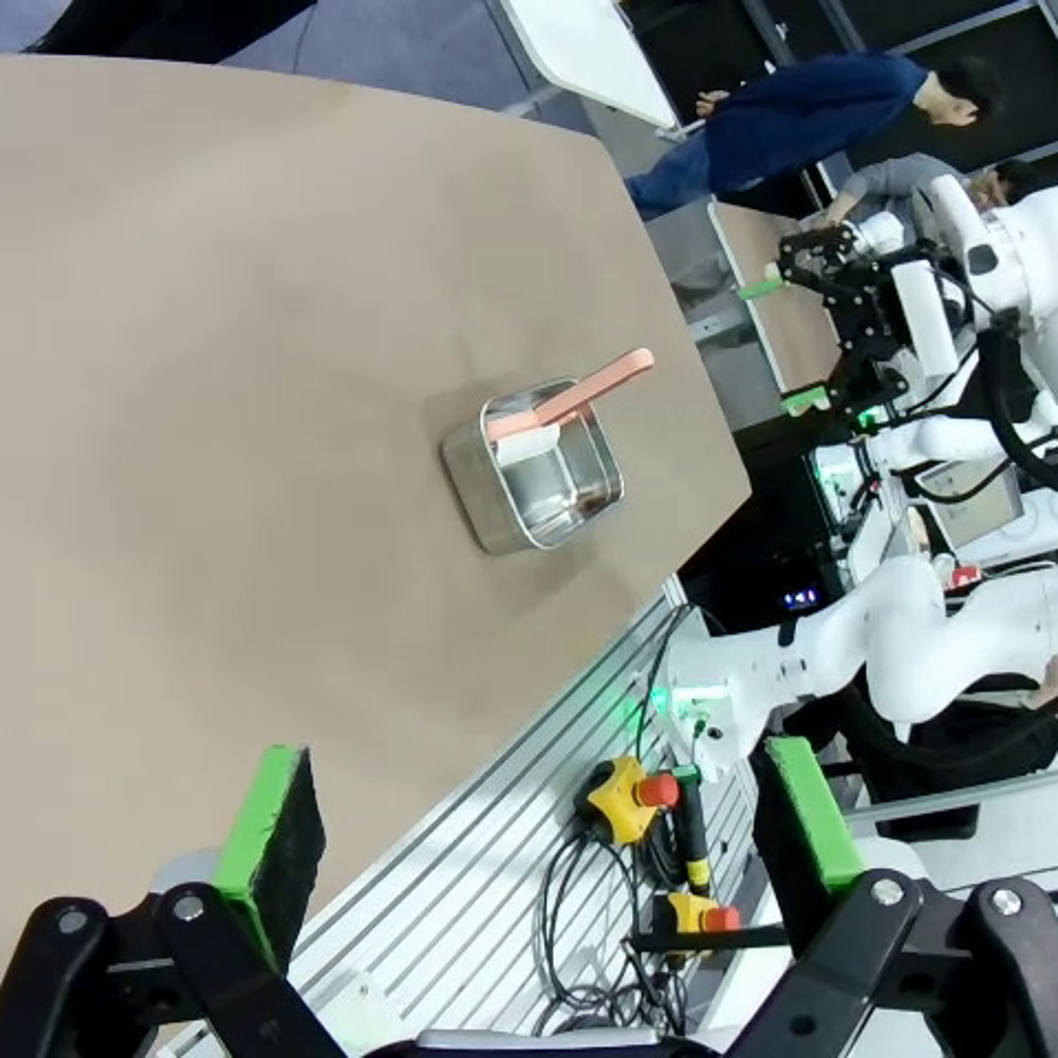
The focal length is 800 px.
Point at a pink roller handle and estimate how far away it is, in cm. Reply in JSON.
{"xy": [629, 364], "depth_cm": 59.6}
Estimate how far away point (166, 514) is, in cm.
43.2
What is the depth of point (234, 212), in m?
0.522
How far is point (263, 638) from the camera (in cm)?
46.5
